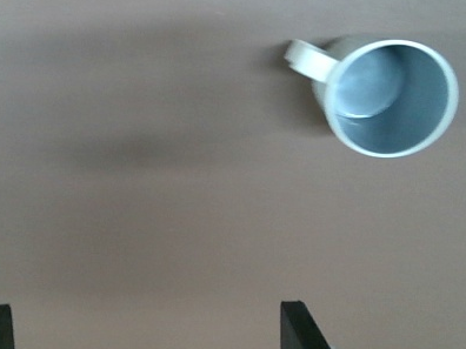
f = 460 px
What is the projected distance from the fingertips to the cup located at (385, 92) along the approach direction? Approx. 8.9in
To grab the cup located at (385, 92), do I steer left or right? Right
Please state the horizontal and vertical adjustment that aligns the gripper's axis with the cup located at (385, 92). Right 7.4in; up 3.1in
